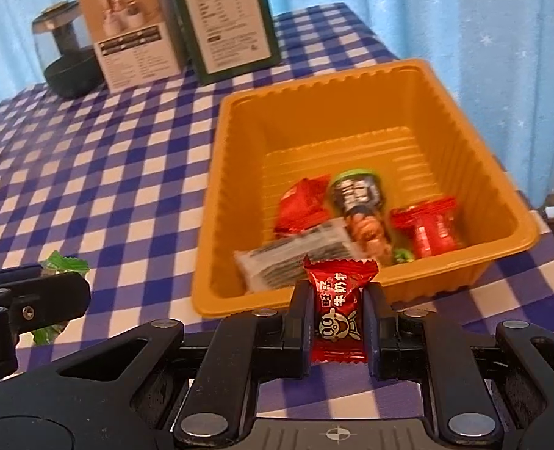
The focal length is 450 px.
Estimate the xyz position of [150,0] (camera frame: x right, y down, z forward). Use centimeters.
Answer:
(-20.6, -34.0, 62.9)

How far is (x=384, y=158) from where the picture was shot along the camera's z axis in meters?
0.435

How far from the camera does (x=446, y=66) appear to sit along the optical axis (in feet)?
3.027

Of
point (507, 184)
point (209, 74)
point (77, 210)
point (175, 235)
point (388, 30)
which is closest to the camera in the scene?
point (507, 184)

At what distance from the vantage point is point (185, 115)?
59.2 centimetres

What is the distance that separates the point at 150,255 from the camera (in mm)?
416

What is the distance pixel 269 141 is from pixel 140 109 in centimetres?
26.7

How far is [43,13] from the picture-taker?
0.682 metres

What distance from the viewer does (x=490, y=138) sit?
1000 millimetres

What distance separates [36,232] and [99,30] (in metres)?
0.363

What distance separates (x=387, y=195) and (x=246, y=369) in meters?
0.341

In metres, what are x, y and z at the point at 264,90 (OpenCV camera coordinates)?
(-0.014, -0.137, 0.456)

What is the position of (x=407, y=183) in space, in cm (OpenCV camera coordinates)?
(11.9, -3.7, 40.4)

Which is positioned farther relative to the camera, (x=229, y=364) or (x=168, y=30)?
(x=168, y=30)

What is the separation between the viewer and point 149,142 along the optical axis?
0.563 m

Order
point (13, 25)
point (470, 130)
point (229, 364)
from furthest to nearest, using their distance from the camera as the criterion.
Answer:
point (13, 25) > point (470, 130) > point (229, 364)

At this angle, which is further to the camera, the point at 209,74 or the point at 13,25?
the point at 13,25

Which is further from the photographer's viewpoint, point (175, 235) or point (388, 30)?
point (388, 30)

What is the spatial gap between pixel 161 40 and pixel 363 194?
0.476m

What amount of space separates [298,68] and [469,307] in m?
0.441

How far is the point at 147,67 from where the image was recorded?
0.704m

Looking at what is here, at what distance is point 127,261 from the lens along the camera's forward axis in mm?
416

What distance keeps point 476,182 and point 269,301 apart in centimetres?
17.5
